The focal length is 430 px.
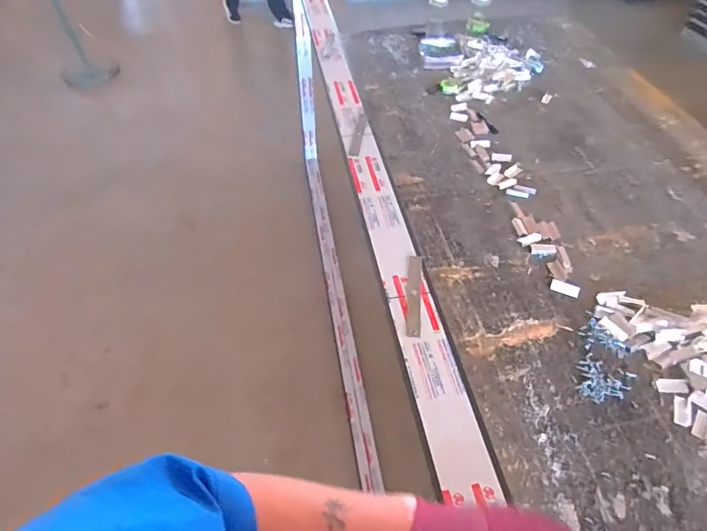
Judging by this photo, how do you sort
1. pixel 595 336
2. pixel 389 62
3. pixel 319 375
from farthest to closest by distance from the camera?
pixel 389 62 > pixel 319 375 > pixel 595 336

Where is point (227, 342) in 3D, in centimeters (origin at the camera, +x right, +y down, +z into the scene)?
(-53.0, 32.3, 182.8)

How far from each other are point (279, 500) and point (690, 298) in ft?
3.861

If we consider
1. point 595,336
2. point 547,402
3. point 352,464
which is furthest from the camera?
point 352,464

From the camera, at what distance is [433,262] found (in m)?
1.196

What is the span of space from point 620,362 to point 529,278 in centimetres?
28.5

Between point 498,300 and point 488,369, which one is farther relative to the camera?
point 498,300

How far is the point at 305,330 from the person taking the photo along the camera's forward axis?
190.3 cm

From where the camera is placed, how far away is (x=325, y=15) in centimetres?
136.0

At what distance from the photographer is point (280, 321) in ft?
6.427

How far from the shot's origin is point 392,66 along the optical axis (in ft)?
6.378

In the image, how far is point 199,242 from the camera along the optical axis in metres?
2.342

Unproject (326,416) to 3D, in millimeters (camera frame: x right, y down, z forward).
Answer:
(-98, 555, 1602)

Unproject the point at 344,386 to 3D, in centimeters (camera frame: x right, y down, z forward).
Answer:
(-3.5, 47.6, 170.8)

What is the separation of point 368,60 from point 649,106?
1187mm

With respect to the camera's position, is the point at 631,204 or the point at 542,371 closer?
the point at 542,371

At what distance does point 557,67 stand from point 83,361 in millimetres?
2720

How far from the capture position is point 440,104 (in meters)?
1.720

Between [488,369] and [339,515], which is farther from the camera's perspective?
[488,369]

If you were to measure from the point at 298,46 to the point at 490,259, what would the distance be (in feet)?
5.419

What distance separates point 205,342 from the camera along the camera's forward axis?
180.4cm

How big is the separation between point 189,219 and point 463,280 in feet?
5.654

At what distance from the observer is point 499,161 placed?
1.469 meters
